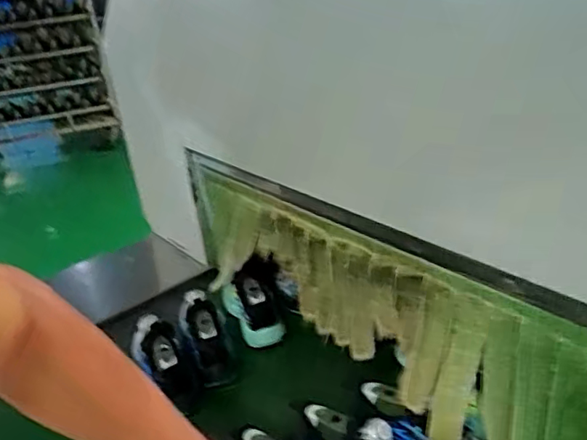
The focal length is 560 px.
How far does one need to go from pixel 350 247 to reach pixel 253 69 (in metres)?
0.296

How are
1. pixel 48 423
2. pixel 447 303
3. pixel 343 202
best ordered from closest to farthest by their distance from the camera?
pixel 48 423
pixel 447 303
pixel 343 202

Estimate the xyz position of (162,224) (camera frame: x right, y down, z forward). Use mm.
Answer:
(-285, 10, 1217)

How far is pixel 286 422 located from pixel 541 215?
15.33 inches

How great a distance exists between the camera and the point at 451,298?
0.646 meters

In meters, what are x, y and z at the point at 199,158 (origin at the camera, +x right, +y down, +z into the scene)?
(-0.167, -0.109, 0.995)

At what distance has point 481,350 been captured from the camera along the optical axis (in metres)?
0.636

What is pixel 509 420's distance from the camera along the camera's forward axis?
0.641 meters

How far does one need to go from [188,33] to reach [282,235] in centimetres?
35.5

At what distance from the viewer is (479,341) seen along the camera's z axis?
63.3 cm

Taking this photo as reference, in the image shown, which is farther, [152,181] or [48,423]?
[152,181]

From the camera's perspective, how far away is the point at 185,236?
1.164 metres

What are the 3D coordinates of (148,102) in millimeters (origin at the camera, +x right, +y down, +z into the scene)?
(-264, -214, 1020)

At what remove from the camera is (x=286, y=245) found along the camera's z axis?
2.871 ft

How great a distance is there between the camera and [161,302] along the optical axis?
110.5cm

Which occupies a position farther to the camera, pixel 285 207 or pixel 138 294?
pixel 138 294

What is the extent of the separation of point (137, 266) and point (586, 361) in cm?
98.0

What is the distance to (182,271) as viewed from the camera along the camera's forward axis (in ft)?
3.976

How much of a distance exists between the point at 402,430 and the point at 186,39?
661 millimetres

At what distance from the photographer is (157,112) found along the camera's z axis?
102.2 centimetres

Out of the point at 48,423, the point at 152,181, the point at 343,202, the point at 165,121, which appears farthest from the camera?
the point at 152,181

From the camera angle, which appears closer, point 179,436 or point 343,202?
point 179,436

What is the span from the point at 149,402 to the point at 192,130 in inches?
24.64
